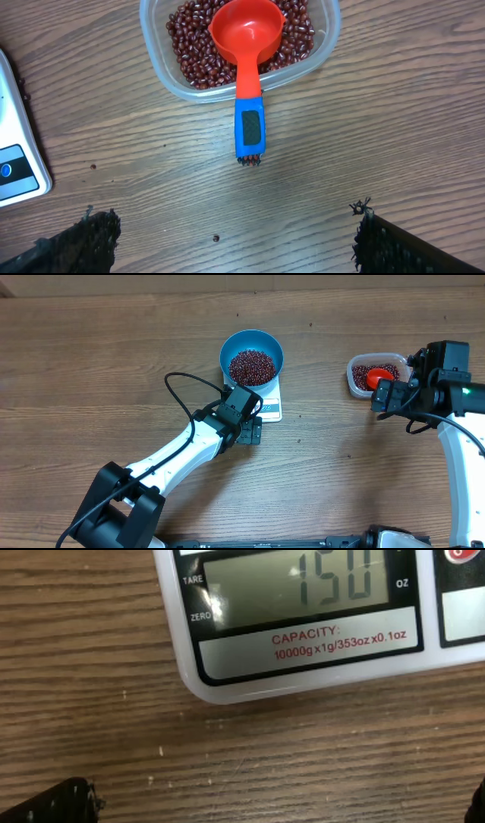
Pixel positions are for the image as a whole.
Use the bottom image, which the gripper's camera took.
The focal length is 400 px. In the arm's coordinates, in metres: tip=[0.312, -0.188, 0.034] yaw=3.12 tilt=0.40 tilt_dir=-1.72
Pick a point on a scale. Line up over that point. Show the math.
Scale: pixel (300, 667)
Where the gripper would land: (279, 752)
Gap right in the image ≈ 0.005 m
Gap up in the image ≈ 0.030 m
Image right, in the arm's axes = (cos(yaw), sin(yaw)) = (cos(3.12), sin(3.12)) = (-1.000, 0.022)
Image up, in the arm's axes = (-sin(yaw), cos(yaw)) = (-0.022, -1.000)
Move = gap right * image right + gap up * image up = 0.005 * (-1.000, 0.022) + 0.030 * (-0.022, -1.000) = (-0.006, -0.030) m
Target = tip + move = (0.312, -0.188) + (-0.006, -0.030) = (0.306, -0.218) m
Distance to move = sqrt((-0.006)^2 + (-0.030)^2) = 0.031 m
Lined up already (within 0.02 m)? 0.031 >= 0.02, so no
